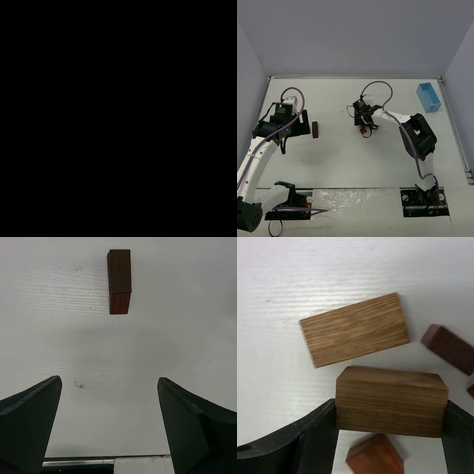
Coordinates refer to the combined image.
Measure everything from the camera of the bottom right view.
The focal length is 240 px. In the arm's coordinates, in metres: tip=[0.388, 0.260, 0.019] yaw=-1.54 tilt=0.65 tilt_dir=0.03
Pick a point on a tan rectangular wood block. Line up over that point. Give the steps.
Tan rectangular wood block: pixel (391, 397)
Going straight down, the gripper lands at: (389, 404)
Offset right in the picture ~ 0.002 m
Offset up in the picture ~ 0.012 m
Picture right, in the arm's axes = (cos(yaw), sin(yaw)) = (cos(-1.54), sin(-1.54)) = (0.031, -1.000)
Picture up, in the arm's axes = (-sin(yaw), cos(yaw)) = (1.000, 0.031)
Move = offset right * picture right + offset up * picture up = 0.002 * (0.031, -1.000) + 0.012 * (1.000, 0.031) = (0.012, -0.002) m
Target = tip + move = (0.388, 0.260) + (0.012, -0.002) = (0.400, 0.258) m
Distance to move = sqrt(0.012**2 + (-0.002)**2) = 0.012 m
Lined up before the move (within 0.02 m)? 0.012 < 0.02, so yes
